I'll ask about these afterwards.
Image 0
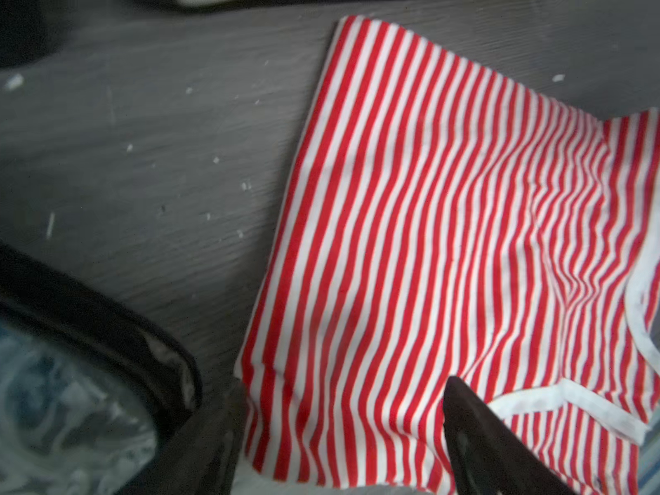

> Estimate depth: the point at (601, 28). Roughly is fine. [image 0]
approx. 214 millimeters
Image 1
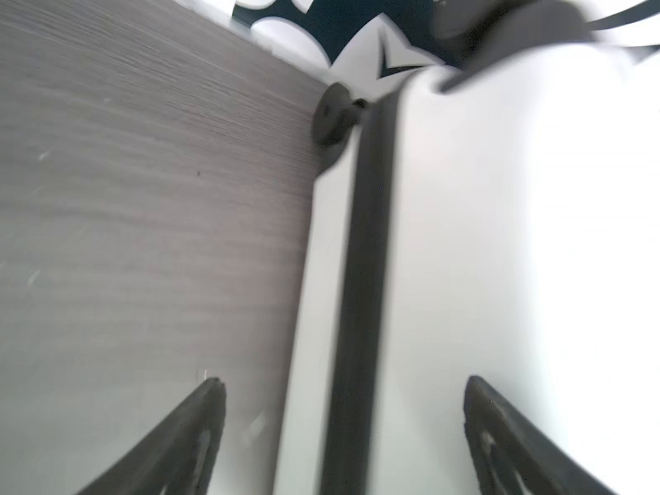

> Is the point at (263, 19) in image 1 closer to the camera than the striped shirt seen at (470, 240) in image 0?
nope
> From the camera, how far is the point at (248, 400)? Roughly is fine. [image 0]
approx. 129 millimeters
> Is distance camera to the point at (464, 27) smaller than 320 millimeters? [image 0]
yep
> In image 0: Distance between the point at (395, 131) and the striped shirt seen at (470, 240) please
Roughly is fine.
approx. 73 millimeters
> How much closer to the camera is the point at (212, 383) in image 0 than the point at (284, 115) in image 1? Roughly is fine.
164 millimeters
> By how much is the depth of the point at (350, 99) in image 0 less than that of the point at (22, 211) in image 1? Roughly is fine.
32 millimeters
